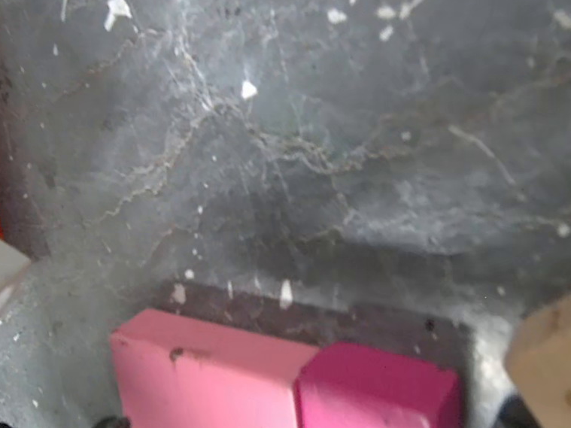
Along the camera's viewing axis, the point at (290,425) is 11.0 cm out.
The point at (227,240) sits 12.8 cm from the camera.
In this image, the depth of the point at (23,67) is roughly 16.1 cm.
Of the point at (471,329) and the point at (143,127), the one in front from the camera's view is the point at (471,329).
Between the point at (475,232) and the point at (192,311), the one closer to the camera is the point at (475,232).
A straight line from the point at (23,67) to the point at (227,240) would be 9.0 cm long.
